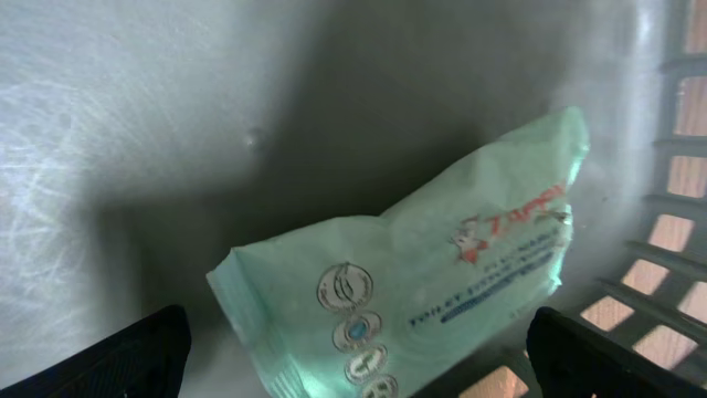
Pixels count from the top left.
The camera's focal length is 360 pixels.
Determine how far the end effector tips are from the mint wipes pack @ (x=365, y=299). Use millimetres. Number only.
9
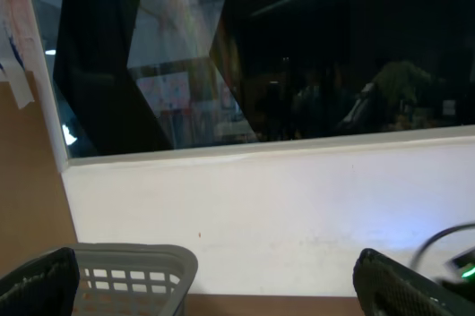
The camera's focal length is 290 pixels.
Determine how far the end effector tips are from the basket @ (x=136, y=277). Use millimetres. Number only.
412
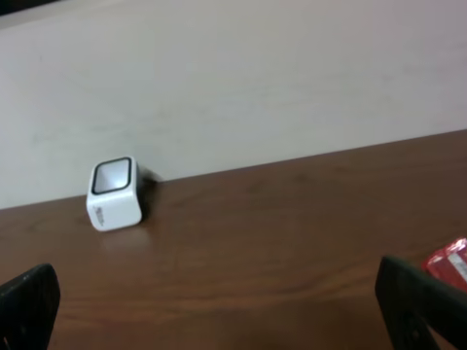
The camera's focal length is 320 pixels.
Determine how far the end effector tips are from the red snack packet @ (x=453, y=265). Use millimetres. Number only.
317
